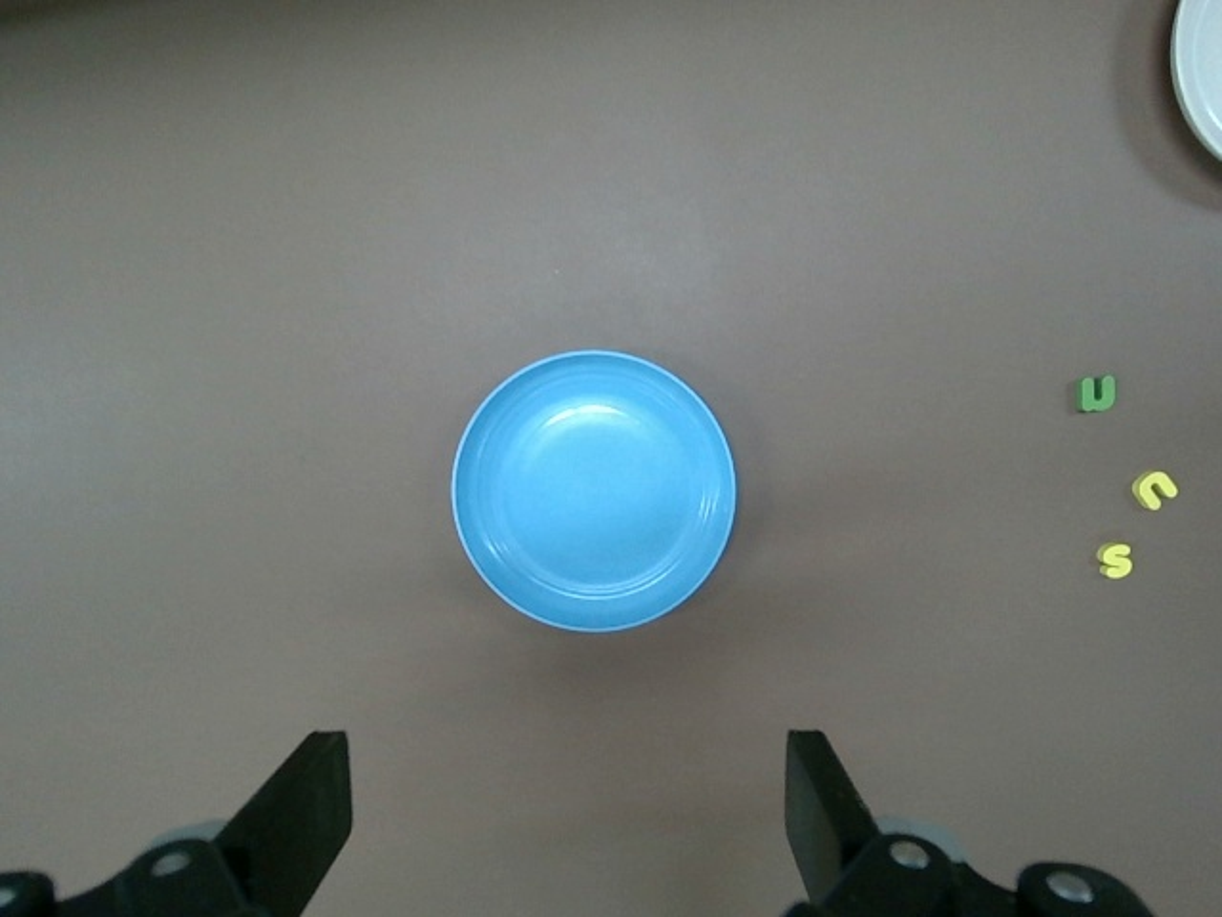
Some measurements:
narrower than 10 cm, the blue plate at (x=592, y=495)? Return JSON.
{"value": false}

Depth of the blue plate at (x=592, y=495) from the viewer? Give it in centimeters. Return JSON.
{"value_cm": 53.1}

